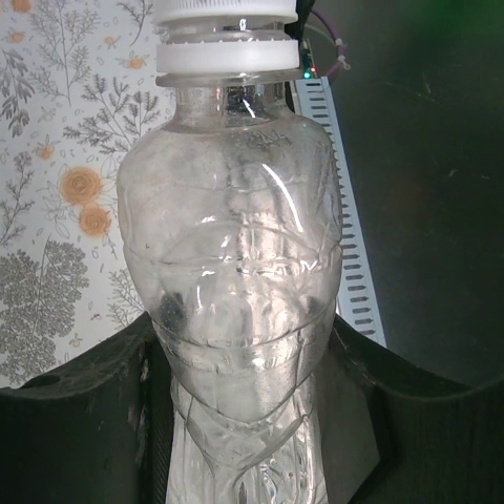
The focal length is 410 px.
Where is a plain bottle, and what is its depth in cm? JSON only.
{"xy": [229, 264], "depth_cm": 8.0}
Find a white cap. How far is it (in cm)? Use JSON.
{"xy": [225, 47], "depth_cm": 7.5}
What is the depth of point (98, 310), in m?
0.378
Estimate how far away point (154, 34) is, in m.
0.469
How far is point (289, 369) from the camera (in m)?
0.087
